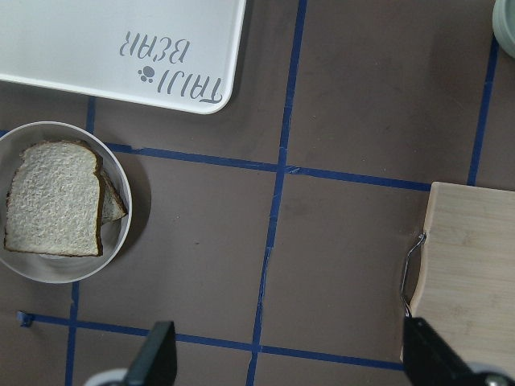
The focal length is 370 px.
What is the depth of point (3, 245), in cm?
46.9
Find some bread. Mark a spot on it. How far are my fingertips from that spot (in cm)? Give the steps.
Where the fingertips would meet: at (286, 327), depth: about 16.0 cm
Bread: at (56, 195), depth: about 43.9 cm
Forward = object depth - fingertip depth = 43.9 - 16.0 = 27.9 cm
Right of the fingertips: about -24.9 cm
Down from the fingertips: about -5.5 cm
Straight-line distance = sqrt(forward^2 + right^2 + down^2) = sqrt(27.9^2 + (-24.9)^2 + (-5.5)^2) = 37.8 cm
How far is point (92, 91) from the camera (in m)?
0.456
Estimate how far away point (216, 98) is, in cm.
45.8
